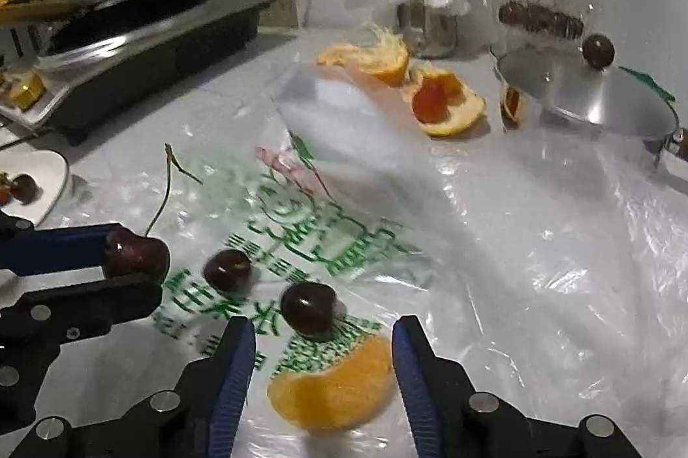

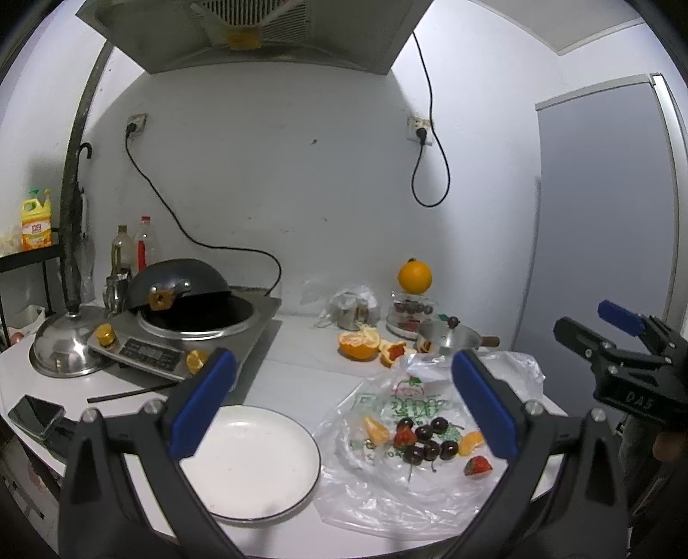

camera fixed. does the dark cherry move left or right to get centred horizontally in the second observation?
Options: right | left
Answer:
left
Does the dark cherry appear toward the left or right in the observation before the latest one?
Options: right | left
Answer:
left
